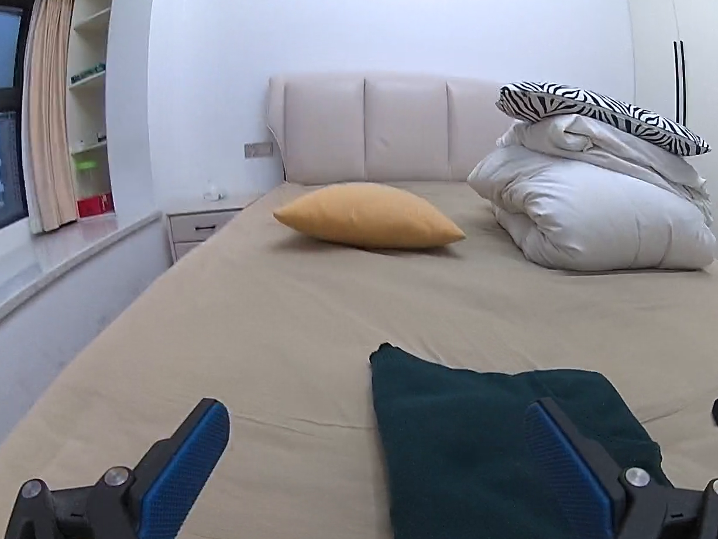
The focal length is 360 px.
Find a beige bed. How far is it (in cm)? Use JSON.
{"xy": [270, 334], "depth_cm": 47.6}
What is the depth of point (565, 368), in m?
0.399
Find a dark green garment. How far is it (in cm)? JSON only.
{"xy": [480, 481], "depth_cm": 23.5}
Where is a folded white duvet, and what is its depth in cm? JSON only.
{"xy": [597, 205], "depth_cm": 63.1}
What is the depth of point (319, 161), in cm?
177.7
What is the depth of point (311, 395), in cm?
36.5
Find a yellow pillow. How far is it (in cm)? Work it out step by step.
Position in the image: (368, 215)
Edges: (273, 214), (449, 217)
Apparent span = √((449 − 273)² + (217 − 214)²) = 176 px
Real span ≈ 39.3 cm
Depth = focal length × real span / apparent span = 360 × 39.3 / 176 = 80.4 cm
